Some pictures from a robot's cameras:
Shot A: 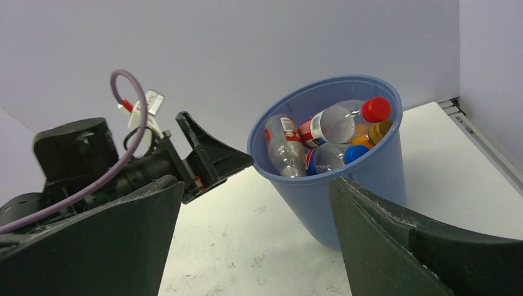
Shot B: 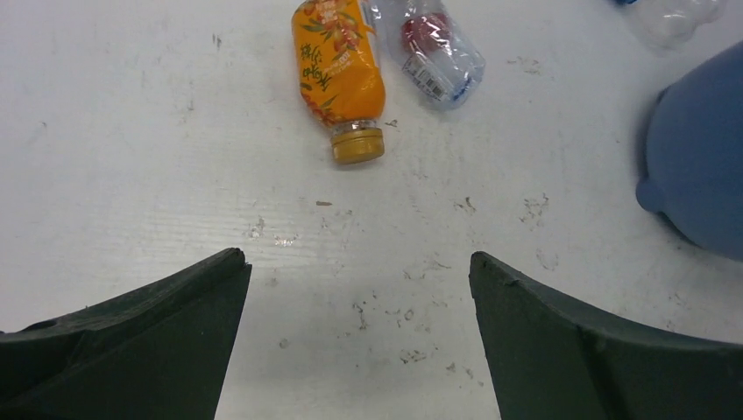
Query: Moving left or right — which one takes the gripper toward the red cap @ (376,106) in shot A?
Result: right
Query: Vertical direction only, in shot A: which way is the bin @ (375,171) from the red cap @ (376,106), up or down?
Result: down
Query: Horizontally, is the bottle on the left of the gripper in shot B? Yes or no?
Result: yes
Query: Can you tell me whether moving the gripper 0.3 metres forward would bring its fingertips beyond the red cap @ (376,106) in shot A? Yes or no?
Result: yes
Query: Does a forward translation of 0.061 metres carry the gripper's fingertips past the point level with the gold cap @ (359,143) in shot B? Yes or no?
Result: no
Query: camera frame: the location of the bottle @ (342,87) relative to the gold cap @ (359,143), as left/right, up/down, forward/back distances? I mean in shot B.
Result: left 0.012 metres / up 0.040 metres / back 0.006 metres
